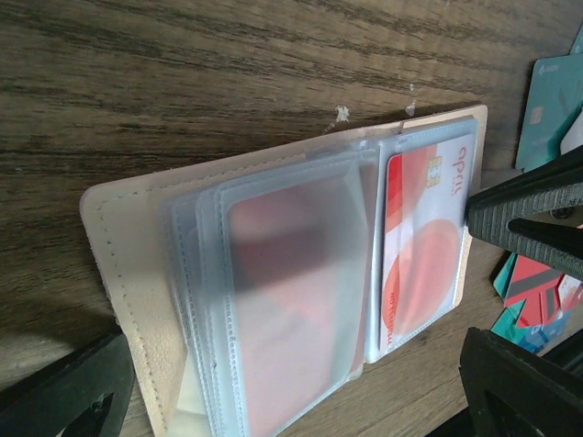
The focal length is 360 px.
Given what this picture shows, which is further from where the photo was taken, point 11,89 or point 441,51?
point 441,51

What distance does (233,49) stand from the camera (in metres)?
0.090

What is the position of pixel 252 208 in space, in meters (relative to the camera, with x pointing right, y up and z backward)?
(-0.010, 0.002, -0.094)

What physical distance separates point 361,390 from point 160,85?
158mm

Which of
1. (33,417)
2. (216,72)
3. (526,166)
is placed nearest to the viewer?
(33,417)

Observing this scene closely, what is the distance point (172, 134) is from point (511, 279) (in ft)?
0.712

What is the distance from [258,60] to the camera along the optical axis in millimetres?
94

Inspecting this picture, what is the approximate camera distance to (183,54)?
84 mm

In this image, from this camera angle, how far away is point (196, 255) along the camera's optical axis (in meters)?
0.091

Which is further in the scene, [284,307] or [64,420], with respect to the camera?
[284,307]

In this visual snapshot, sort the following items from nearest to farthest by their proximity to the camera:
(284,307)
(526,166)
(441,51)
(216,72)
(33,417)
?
(33,417), (216,72), (284,307), (441,51), (526,166)

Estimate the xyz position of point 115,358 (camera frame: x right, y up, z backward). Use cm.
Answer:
(-4.2, -3.4, -8.6)

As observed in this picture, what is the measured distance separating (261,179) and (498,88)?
0.129 m

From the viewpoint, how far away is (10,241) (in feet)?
0.249

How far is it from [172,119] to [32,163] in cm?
3.1

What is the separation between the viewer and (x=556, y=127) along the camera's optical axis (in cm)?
19.9

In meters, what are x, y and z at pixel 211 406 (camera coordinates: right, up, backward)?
(-0.024, -0.057, -0.108)

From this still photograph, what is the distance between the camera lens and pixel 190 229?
0.289 feet

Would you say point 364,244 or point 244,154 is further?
point 364,244

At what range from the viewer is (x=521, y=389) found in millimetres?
69

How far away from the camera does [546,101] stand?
7.26 inches

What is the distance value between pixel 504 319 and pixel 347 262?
18.7cm

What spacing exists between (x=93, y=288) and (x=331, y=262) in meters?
0.068
